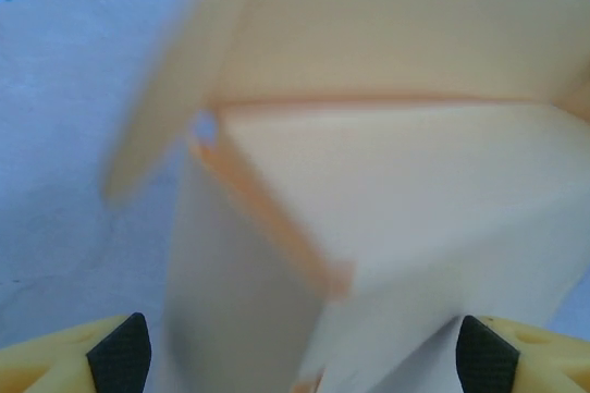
How far forward, along the gripper's axis, is the paper box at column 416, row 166 from the tips of the jaws? [cm] Return JSON. -> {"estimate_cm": 1.4}
Gripper needs to go left or right to reach the paper box? Return JSON. -> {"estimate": "right"}
Along the gripper frame's vertical axis, how far is the paper box from where the gripper points? [cm] Return JSON. Count up as positive. -> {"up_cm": 3.5}
